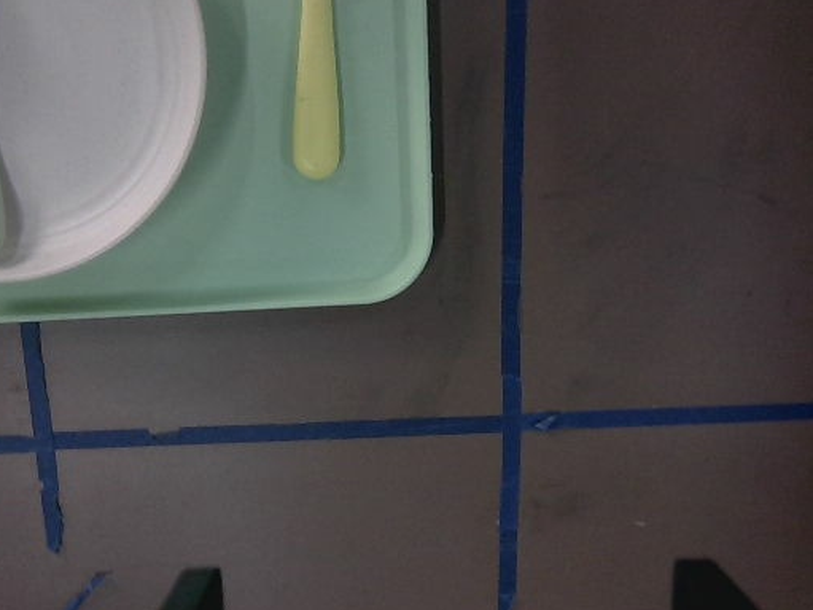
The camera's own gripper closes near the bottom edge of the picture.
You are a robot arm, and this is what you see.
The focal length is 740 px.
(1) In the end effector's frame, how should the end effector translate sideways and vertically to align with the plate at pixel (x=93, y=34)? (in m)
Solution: It's 0.148 m left and 0.166 m up in the gripper's frame.
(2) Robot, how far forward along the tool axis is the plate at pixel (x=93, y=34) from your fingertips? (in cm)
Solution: 19.1 cm ahead.
